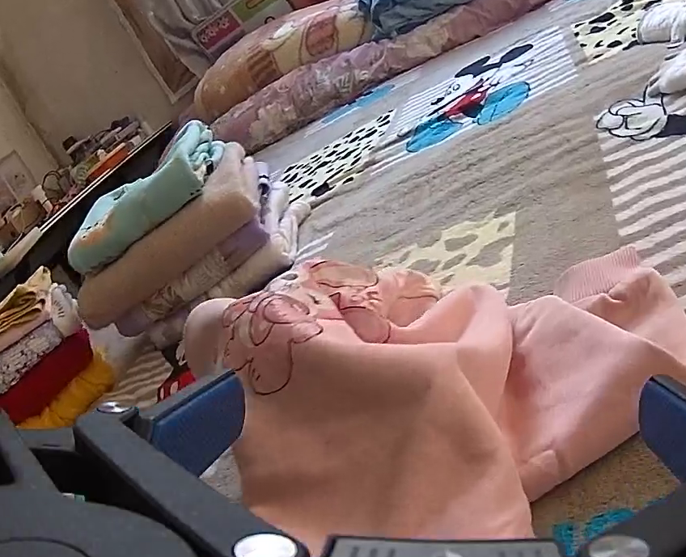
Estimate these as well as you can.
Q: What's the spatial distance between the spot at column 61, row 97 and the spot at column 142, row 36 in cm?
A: Straight-line distance, the spot at column 61, row 97 to the spot at column 142, row 36: 53.5 centimeters.
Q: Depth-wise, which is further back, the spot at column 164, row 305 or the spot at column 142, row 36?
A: Of the two, the spot at column 164, row 305 and the spot at column 142, row 36, the farther is the spot at column 142, row 36.
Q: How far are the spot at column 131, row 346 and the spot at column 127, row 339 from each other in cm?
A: The spot at column 127, row 339 lies at a distance from the spot at column 131, row 346 of about 3.1 centimeters.
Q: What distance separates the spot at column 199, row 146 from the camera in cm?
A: Looking through the camera, the spot at column 199, row 146 is about 72.4 centimeters away.
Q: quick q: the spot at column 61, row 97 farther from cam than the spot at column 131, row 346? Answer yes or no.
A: Yes.
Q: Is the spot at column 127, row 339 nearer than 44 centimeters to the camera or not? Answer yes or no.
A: No.
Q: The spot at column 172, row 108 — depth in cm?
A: Relative to the camera, the spot at column 172, row 108 sits at a depth of 217.4 centimeters.
